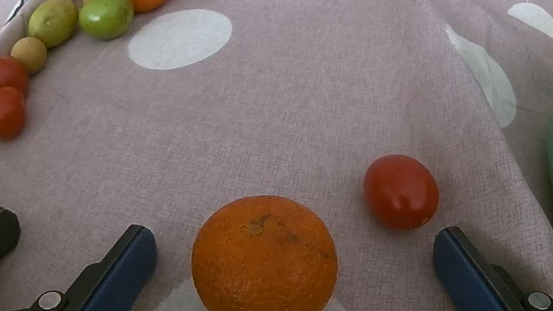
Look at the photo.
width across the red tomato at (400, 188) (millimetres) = 24
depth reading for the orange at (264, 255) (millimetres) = 76
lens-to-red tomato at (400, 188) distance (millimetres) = 109
